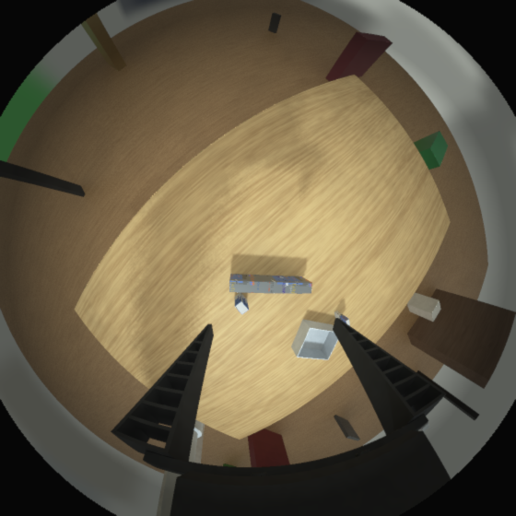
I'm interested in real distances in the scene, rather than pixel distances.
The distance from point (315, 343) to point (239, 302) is 21 centimeters.
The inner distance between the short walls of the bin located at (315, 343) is 8 centimeters.
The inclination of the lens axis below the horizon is 81 degrees.
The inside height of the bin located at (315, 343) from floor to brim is 4 centimeters.
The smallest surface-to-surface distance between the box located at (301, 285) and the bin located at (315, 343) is 7 centimeters.
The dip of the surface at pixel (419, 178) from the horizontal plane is 0 degrees.
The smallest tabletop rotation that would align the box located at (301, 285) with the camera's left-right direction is 4 degrees.
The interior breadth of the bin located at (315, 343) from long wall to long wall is 7 centimeters.
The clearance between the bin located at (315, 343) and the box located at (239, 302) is 12 centimeters.
